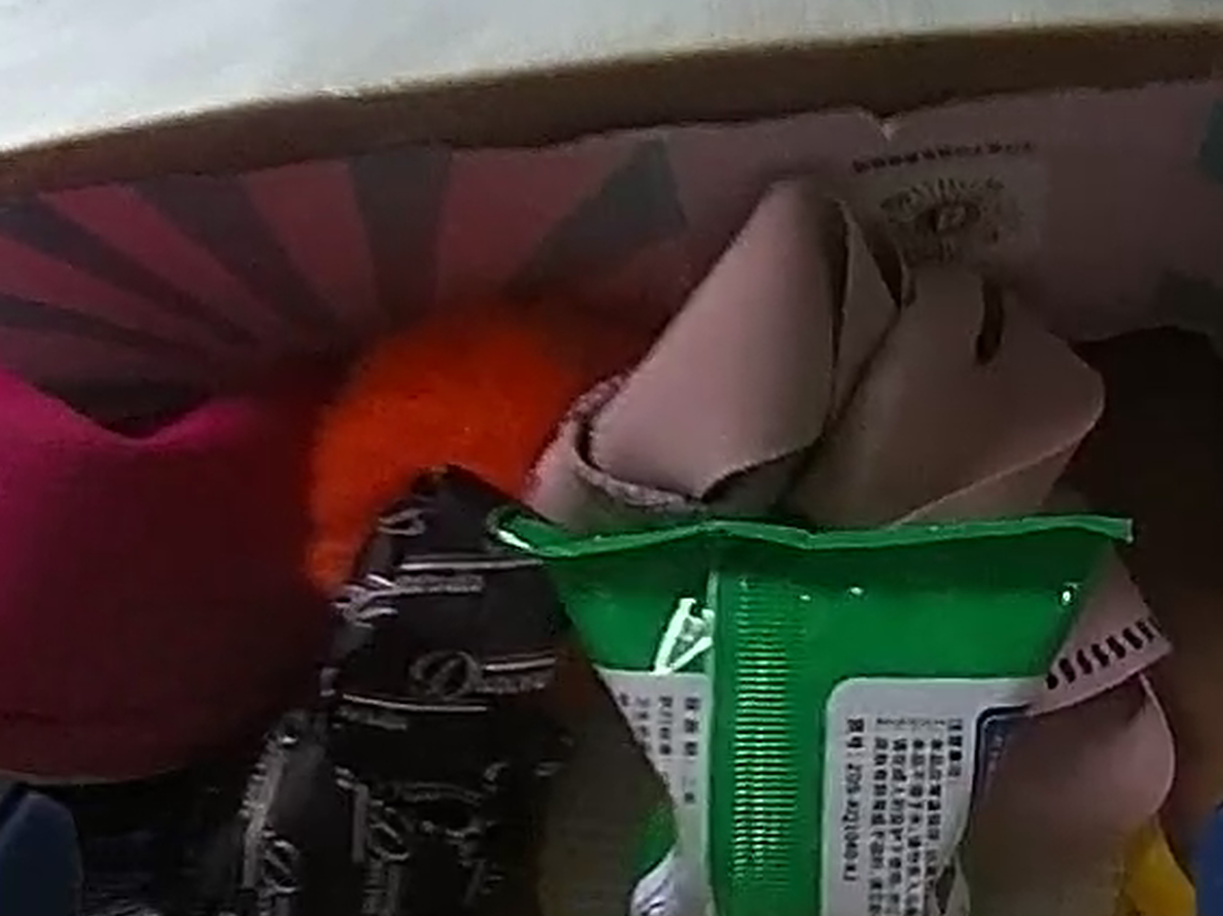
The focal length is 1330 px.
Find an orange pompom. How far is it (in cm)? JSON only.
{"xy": [444, 402], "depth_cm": 19.6}
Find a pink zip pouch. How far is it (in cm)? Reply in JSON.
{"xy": [39, 543], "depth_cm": 17.1}
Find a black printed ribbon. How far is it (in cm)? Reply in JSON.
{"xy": [366, 824], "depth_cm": 18.0}
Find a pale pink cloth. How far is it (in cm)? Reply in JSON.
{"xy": [841, 351], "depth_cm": 17.5}
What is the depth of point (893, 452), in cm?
17.6
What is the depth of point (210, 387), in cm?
24.7
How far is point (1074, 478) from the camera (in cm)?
22.0
